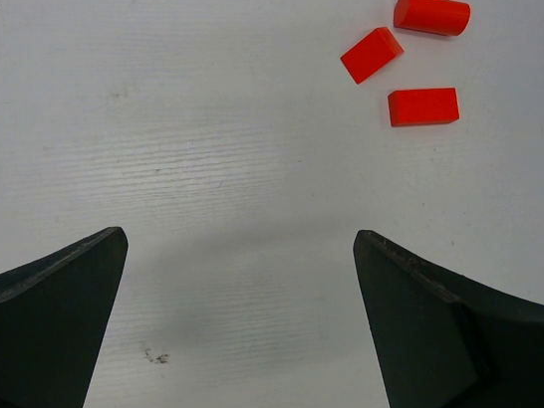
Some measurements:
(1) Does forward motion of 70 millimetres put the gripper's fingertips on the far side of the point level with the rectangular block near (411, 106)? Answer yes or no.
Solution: No
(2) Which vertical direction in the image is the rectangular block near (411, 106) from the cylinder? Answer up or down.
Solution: Down
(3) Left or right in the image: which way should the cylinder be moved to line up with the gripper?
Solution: Left
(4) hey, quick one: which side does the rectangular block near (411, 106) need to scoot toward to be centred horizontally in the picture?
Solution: Left
